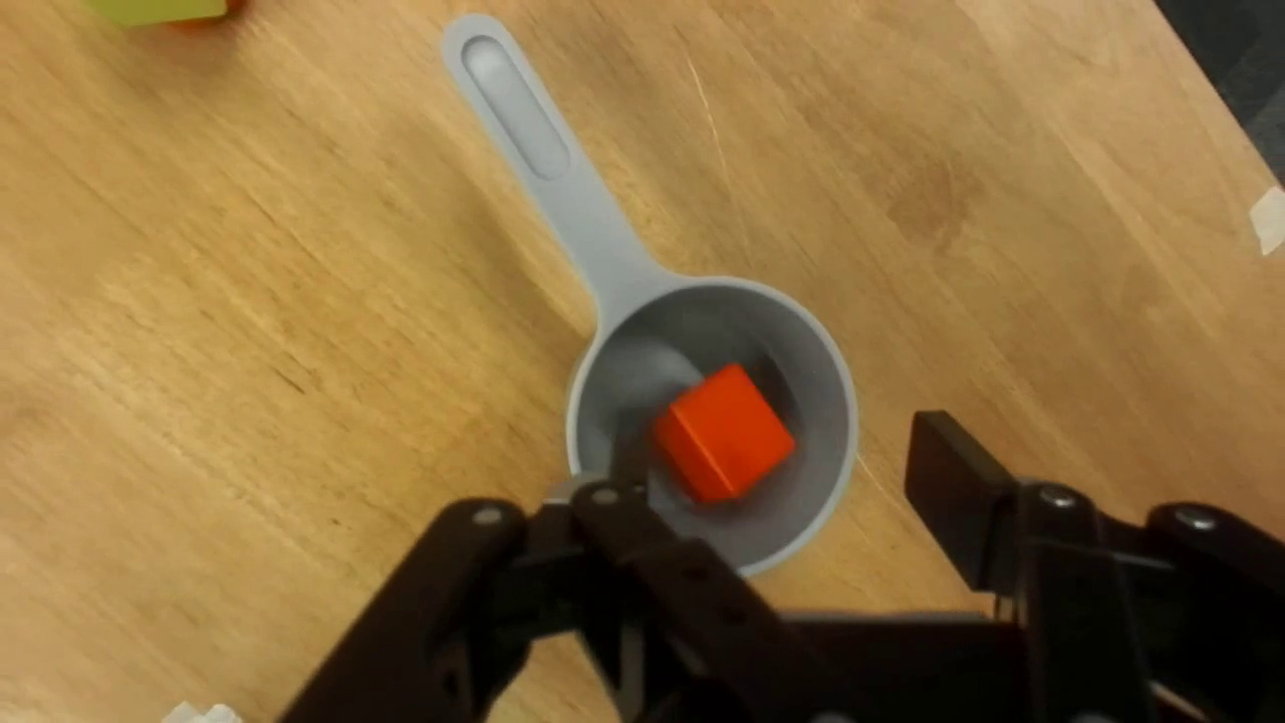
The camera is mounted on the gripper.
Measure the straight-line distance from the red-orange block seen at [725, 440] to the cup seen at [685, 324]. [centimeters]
Around 4.2 centimeters.

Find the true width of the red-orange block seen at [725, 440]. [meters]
I'd say 0.038 meters.

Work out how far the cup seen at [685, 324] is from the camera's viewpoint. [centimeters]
Looks like 24.7 centimeters.

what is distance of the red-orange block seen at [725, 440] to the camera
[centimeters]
It's 23.0 centimeters away.

